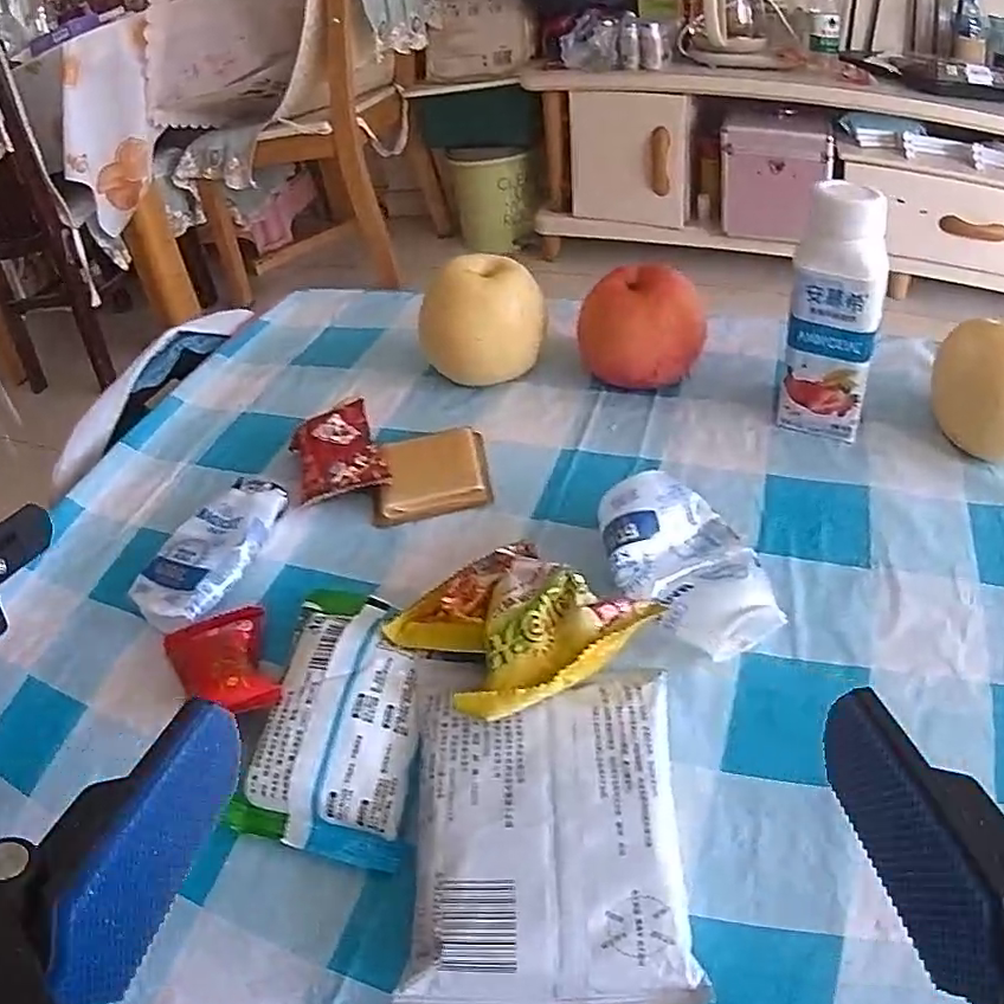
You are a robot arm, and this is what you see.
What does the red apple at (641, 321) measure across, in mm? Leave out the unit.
74
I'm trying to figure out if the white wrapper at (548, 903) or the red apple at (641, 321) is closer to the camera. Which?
white wrapper
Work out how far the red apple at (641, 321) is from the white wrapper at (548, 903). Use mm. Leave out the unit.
299
